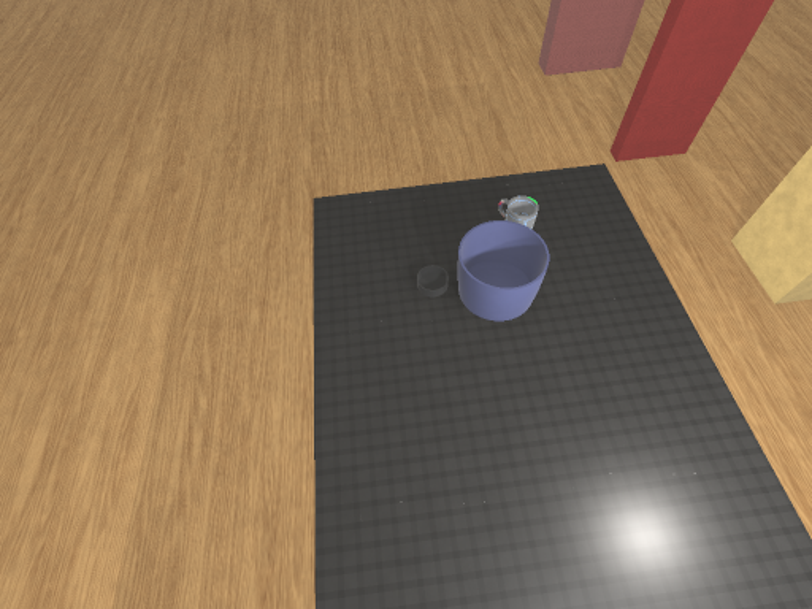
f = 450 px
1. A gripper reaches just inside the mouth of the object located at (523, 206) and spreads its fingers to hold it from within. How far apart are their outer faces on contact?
6.2 cm
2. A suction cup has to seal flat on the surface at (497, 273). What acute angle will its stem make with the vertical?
0°
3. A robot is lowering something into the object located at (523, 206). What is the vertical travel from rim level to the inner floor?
6.9 cm
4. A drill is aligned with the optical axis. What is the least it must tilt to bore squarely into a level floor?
33°
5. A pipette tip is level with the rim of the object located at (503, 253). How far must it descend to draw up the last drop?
12.3 cm
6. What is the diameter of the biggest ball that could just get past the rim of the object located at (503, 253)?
17.2 cm
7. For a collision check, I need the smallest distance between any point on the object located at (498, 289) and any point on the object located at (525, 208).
7.1 cm
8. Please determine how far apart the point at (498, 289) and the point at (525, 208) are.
32.7 cm
